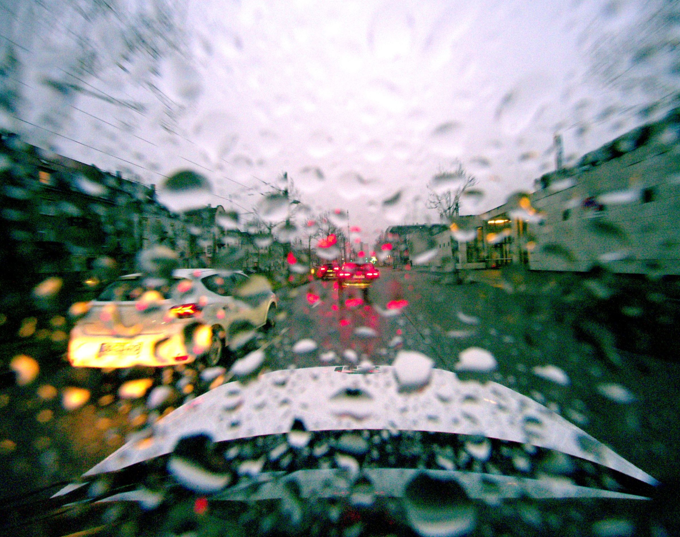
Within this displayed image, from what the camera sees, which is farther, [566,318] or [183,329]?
[566,318]

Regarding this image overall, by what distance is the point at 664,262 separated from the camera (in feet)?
34.7

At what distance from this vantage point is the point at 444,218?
1725 centimetres

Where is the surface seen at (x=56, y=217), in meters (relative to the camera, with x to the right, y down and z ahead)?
(-34.98, -6.23, 36.04)

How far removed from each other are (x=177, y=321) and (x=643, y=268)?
56.2 feet

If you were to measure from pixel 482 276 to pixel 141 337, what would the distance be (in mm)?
18780

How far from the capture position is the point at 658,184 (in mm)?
10581

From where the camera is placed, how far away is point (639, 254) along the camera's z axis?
11.6 metres

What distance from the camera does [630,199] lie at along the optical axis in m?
11.7

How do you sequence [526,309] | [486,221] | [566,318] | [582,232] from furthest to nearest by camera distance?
[486,221] > [582,232] > [526,309] > [566,318]

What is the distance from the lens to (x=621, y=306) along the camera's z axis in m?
4.79

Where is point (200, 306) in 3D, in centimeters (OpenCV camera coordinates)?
(-187, 50, 386)

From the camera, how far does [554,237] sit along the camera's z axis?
16943 millimetres

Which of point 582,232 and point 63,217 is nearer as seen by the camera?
point 582,232

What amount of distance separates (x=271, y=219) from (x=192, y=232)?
2295 inches

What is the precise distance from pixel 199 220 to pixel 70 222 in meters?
29.9

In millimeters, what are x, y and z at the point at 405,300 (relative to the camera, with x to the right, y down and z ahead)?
(2521, 1199, 10499)

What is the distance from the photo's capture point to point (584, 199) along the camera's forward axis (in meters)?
10.1

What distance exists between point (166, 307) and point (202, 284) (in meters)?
0.61

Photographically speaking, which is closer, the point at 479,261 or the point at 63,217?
the point at 479,261

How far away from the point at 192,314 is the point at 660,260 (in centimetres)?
1651

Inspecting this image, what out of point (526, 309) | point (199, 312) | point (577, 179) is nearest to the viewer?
point (199, 312)

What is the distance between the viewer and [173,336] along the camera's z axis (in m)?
3.41
